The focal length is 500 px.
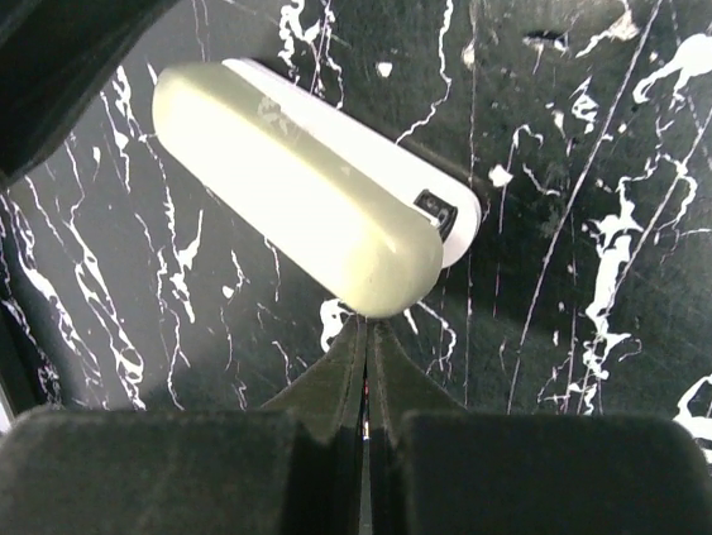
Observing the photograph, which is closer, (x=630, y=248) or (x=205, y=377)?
(x=630, y=248)

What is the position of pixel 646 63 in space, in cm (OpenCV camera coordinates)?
(7.3, -5.1, 12.0)

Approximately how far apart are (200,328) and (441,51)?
177 millimetres

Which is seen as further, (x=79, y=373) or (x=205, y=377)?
(x=79, y=373)

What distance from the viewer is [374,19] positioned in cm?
14.9

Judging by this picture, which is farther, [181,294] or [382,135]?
[181,294]

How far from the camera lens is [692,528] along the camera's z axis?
0.094 ft

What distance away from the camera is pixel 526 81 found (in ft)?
0.44

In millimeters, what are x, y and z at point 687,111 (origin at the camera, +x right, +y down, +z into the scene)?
(83, -39, 120)

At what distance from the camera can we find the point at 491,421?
0.03m

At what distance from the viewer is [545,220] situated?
0.486 feet

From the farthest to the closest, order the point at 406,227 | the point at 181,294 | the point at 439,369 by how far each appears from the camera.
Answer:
the point at 181,294 → the point at 439,369 → the point at 406,227

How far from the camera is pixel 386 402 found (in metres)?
0.08

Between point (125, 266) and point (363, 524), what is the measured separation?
20.9 centimetres

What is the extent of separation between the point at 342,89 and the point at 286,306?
9.6 centimetres

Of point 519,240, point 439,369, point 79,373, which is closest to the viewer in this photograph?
point 519,240

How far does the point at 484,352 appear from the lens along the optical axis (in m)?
0.18

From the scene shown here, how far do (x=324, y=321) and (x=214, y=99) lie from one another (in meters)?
0.10

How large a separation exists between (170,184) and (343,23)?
110mm

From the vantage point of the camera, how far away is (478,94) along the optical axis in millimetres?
143

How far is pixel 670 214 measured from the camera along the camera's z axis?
13.1 cm

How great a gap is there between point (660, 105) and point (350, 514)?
0.401 feet

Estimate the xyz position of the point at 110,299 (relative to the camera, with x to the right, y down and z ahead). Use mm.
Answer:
(-137, 18, 281)
